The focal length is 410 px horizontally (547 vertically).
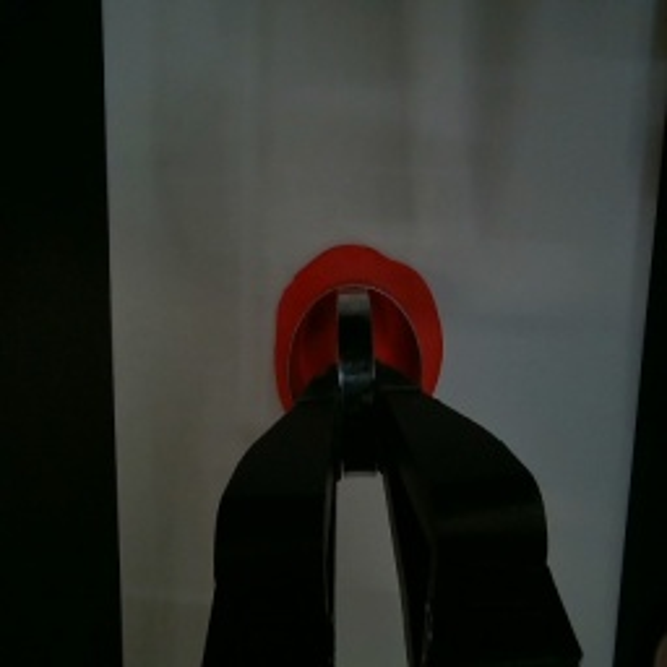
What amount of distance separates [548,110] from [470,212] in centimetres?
5.3

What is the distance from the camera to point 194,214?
0.213 m

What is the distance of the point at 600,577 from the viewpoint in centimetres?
20.9

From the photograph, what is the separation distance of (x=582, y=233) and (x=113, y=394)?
0.254m

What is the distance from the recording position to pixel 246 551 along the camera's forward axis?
70 mm

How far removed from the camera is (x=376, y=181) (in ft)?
0.676

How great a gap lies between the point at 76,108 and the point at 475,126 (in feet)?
0.681

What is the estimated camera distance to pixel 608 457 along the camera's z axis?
20.5cm

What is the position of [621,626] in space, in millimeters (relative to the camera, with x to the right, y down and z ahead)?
(150, 114, 210)

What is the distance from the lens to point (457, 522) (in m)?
0.070

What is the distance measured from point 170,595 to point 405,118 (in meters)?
0.230

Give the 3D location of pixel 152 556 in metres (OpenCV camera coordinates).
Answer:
(-0.100, 0.093, 0.226)

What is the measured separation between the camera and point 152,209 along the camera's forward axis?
0.215m

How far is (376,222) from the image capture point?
0.679ft

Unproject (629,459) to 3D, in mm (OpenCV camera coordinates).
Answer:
(151, 48, 205)

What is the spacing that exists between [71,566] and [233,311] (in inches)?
5.76

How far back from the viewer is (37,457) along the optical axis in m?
0.228

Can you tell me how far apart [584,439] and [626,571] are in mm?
56
